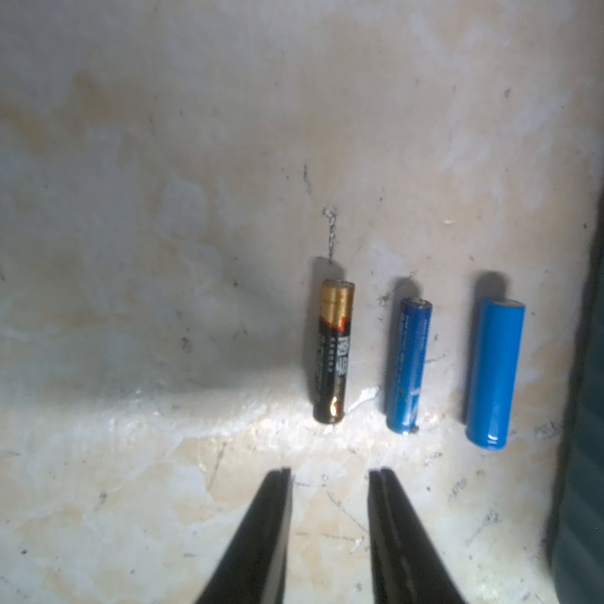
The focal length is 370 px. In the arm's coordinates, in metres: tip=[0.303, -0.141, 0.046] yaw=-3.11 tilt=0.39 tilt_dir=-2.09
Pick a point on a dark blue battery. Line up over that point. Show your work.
Dark blue battery: pixel (408, 367)
Going straight down, the gripper lands at: (321, 420)
Gap right in the picture: about 0.028 m
Gap up in the picture: about 0.018 m
Picture right, in the arm's axes = (cos(yaw), sin(yaw)) = (cos(-3.11), sin(-3.11)) = (-1.000, -0.032)
Picture up, in the arm's axes = (-sin(yaw), cos(yaw)) = (0.032, -1.000)
Move = gap right * picture right + gap up * picture up = 0.028 * (-1.000, -0.032) + 0.018 * (0.032, -1.000) = (-0.027, -0.019) m
New position = tip + move = (0.303, -0.141) + (-0.027, -0.019) = (0.276, -0.160) m
Distance to move = sqrt((-0.027)^2 + (-0.019)^2) = 0.033 m
Lined up to begin with (within 0.02 m)? 0.033 >= 0.02, so no
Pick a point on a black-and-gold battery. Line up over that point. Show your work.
Black-and-gold battery: pixel (334, 353)
Going straight down, the gripper lands at: (321, 420)
Gap right in the picture: about 0.003 m
Gap up in the picture: about 0.025 m
Picture right, in the arm's axes = (cos(yaw), sin(yaw)) = (cos(-3.11), sin(-3.11)) = (-1.000, -0.032)
Picture up, in the arm's axes = (-sin(yaw), cos(yaw)) = (0.032, -1.000)
Move = gap right * picture right + gap up * picture up = 0.003 * (-1.000, -0.032) + 0.025 * (0.032, -1.000) = (-0.002, -0.025) m
New position = tip + move = (0.303, -0.141) + (-0.002, -0.025) = (0.301, -0.166) m
Distance to move = sqrt((-0.002)^2 + (-0.025)^2) = 0.025 m
Lined up to begin with (within 0.02 m)? 0.025 >= 0.02, so no
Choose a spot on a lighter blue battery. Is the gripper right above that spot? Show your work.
Lighter blue battery: pixel (494, 372)
Going straight down, the gripper lands at: (321, 420)
Gap right in the picture: about 0.057 m
Gap up in the picture: about 0.015 m
Picture right, in the arm's axes = (cos(yaw), sin(yaw)) = (cos(-3.11), sin(-3.11)) = (-1.000, -0.032)
Picture up, in the arm's axes = (-sin(yaw), cos(yaw)) = (0.032, -1.000)
Move = gap right * picture right + gap up * picture up = 0.057 * (-1.000, -0.032) + 0.015 * (0.032, -1.000) = (-0.057, -0.017) m
New position = tip + move = (0.303, -0.141) + (-0.057, -0.017) = (0.246, -0.158) m
Distance to move = sqrt((-0.057)^2 + (-0.017)^2) = 0.059 m
Lined up (within 0.02 m)? 0.059 >= 0.02, so no
